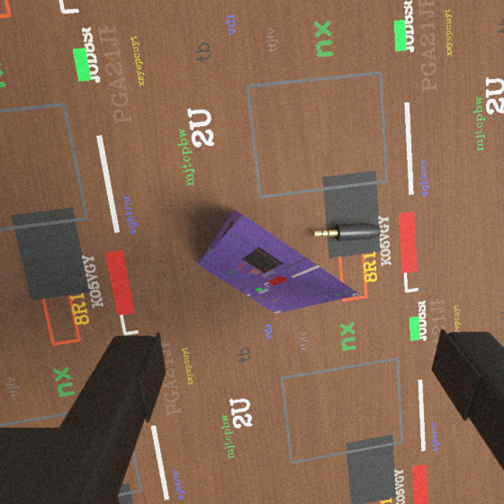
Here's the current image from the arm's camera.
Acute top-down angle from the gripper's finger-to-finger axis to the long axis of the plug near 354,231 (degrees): 1°
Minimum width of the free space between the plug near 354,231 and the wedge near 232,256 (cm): 1.3 cm
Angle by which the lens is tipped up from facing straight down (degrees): 10°
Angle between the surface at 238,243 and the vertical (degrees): 28°
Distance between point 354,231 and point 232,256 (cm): 7.5 cm
